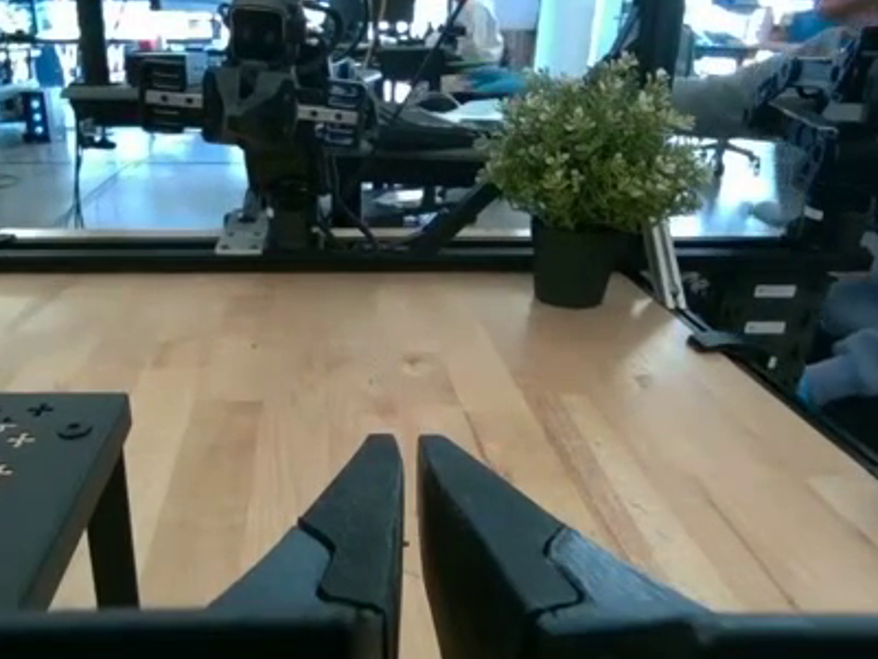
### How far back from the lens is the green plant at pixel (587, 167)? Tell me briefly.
From the viewpoint of this photo, the green plant at pixel (587, 167) is 0.579 m away.

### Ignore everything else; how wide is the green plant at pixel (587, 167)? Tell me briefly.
For the green plant at pixel (587, 167), the width is 0.153 m.

